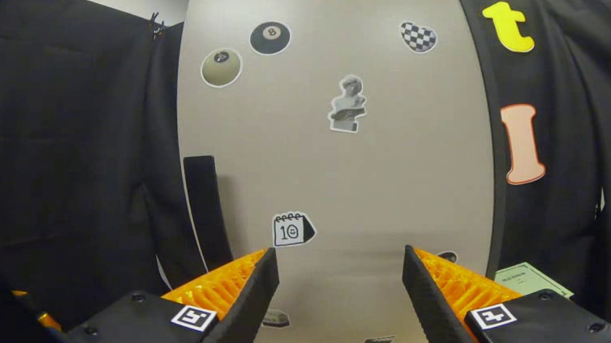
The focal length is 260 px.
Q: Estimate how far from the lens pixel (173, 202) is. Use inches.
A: 34.5 in
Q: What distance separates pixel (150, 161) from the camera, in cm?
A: 92.0 cm
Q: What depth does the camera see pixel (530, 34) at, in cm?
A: 54.2 cm
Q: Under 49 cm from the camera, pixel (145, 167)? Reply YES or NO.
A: NO
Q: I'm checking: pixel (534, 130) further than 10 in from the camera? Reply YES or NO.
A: YES
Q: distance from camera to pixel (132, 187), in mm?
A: 945 mm
